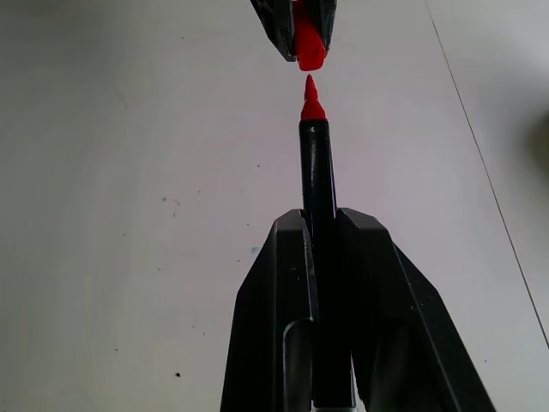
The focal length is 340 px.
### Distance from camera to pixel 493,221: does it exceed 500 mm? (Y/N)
N

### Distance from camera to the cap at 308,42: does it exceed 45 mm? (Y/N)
Y

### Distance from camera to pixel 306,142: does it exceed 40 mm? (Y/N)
Y

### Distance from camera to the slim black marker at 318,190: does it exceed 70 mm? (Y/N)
Y

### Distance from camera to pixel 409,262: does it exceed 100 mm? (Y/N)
N

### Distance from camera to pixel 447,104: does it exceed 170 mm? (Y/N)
Y

